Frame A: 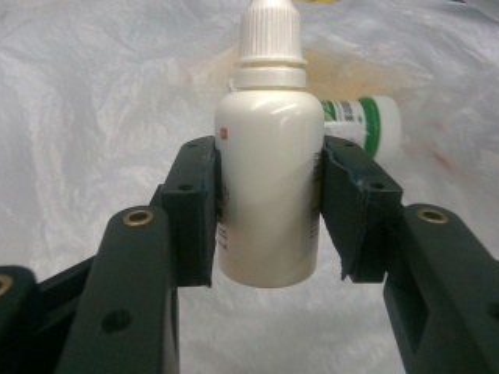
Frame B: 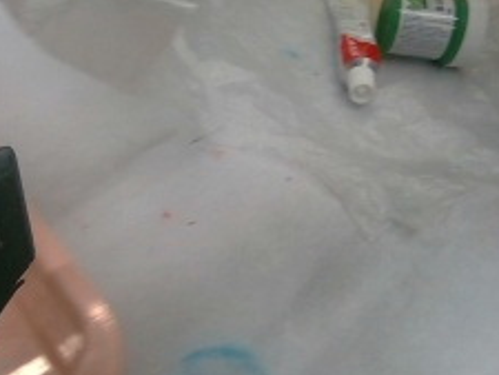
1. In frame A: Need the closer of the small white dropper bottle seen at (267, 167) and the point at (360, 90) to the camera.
The small white dropper bottle seen at (267, 167), I think.
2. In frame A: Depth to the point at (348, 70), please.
I'd say 0.258m.
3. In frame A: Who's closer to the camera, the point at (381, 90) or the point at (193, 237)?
The point at (193, 237) is nearer the lens.
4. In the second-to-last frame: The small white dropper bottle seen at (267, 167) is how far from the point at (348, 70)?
Somewhere around 0.196m.
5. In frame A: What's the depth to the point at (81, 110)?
The depth is 0.208m.
